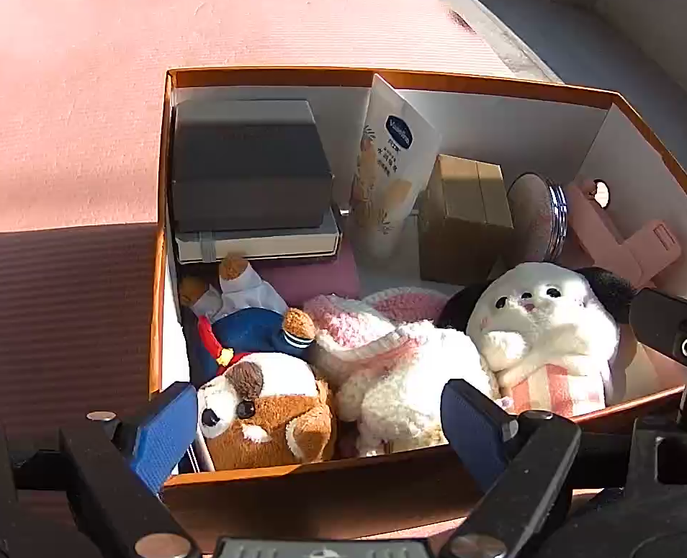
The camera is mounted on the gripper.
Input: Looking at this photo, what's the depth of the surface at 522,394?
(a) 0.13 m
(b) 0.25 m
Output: (b)
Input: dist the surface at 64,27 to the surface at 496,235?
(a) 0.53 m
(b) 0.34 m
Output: (a)
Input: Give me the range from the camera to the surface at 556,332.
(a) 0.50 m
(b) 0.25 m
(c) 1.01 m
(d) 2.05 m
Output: (b)
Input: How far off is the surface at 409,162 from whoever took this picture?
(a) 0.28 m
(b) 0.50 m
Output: (a)
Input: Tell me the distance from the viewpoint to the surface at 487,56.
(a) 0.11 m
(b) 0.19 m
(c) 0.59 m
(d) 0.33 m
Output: (c)
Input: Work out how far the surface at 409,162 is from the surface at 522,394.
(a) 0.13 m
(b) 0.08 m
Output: (a)
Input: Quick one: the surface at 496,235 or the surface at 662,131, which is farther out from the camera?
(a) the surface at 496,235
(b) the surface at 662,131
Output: (b)
